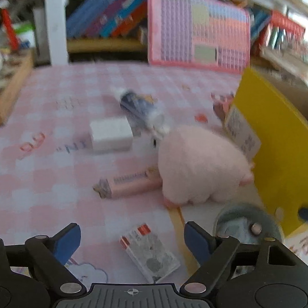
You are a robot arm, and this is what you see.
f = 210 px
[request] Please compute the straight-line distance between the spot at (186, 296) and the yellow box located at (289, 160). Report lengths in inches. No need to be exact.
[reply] 9 inches.
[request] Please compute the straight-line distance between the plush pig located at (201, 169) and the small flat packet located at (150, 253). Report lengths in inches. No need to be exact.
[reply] 4 inches.
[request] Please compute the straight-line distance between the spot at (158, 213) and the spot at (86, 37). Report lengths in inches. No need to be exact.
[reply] 20 inches.
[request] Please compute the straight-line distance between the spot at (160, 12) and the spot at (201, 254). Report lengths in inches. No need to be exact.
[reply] 21 inches.
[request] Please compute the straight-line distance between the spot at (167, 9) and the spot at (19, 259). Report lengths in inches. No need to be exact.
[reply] 23 inches.
